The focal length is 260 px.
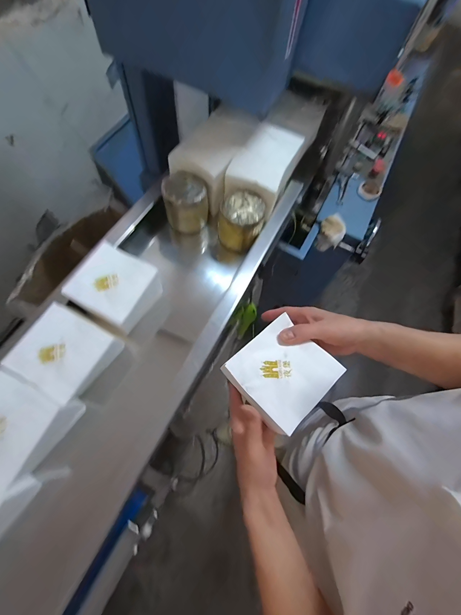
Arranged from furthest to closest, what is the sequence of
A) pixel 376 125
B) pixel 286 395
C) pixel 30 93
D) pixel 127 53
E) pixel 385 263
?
pixel 385 263 → pixel 376 125 → pixel 30 93 → pixel 127 53 → pixel 286 395

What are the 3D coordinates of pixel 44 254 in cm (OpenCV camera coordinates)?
(-51.9, -14.8, 72.5)

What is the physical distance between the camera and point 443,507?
8.70 inches

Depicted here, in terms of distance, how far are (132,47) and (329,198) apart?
0.683 meters

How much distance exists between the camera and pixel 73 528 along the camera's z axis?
565 mm

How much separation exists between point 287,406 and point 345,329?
139mm

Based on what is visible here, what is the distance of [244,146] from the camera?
57.6 cm

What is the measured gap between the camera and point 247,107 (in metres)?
0.529

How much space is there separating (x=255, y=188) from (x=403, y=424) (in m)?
0.481

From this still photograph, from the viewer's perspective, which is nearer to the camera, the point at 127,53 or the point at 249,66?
the point at 249,66

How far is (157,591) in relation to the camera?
102.0 cm

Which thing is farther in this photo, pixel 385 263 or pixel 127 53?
pixel 385 263

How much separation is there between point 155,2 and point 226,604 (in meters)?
1.916

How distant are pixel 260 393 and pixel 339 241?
2.225 ft

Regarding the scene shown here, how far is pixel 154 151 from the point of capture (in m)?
0.795

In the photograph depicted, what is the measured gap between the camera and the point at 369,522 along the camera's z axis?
279 mm

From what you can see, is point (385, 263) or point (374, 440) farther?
point (385, 263)

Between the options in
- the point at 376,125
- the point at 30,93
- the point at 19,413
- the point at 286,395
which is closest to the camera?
the point at 286,395

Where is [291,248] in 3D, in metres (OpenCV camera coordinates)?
(0.186, -0.178, 0.793)

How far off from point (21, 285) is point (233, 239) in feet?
1.875

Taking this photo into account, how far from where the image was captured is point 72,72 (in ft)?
3.133

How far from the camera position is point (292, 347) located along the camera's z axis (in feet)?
1.194

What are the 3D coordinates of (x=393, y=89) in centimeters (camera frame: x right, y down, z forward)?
(70.9, -94.8, 113.4)
